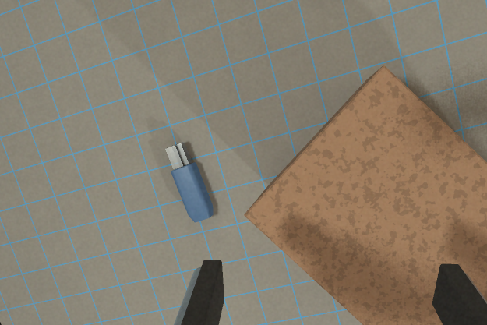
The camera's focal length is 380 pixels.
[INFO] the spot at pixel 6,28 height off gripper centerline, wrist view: 3 in up
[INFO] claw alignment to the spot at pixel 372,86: 1 in to the right, 2 in up
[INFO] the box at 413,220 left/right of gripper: right
